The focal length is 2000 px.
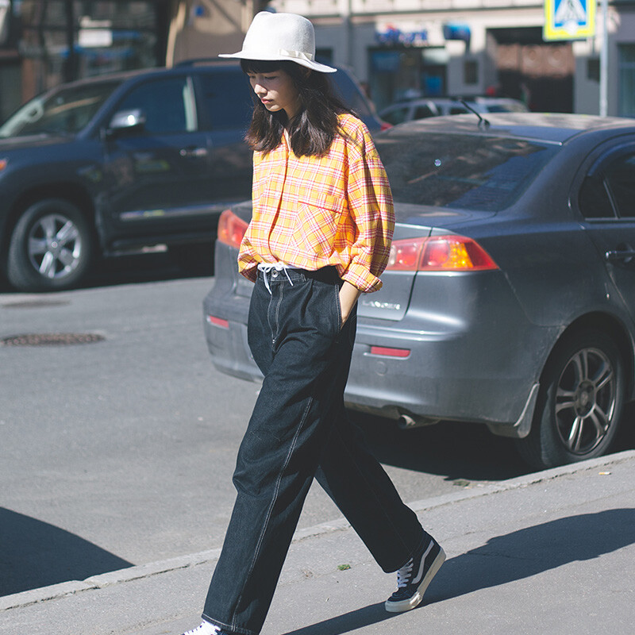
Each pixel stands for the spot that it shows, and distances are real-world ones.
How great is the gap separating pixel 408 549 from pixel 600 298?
3.17m

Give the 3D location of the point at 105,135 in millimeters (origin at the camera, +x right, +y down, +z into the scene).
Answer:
(-1978, -1697, 18677)

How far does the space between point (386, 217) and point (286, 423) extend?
65 cm

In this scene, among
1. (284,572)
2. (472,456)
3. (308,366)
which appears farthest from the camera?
(472,456)

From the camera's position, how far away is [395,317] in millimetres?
8591

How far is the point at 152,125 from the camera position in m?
19.3

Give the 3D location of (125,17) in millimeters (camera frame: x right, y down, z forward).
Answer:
(-3170, -4969, 33152)

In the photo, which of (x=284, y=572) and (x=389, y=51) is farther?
(x=389, y=51)

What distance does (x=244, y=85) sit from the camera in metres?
20.3

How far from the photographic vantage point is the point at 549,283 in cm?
876

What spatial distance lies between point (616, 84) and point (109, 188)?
40231 mm

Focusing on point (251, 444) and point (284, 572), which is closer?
point (251, 444)

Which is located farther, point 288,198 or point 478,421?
point 478,421

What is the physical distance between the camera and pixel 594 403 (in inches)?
368

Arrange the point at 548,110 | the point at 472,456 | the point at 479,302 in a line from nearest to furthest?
the point at 479,302
the point at 472,456
the point at 548,110

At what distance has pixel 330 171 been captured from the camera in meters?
5.59

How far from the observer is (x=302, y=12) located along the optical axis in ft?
206

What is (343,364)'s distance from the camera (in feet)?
18.8

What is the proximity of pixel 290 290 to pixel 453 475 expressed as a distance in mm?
4079

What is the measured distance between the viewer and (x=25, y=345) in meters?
14.2

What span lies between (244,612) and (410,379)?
9.97 feet

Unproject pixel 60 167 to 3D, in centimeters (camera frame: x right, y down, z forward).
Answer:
(-233, -136, 1818)

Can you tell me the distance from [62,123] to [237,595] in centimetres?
1433
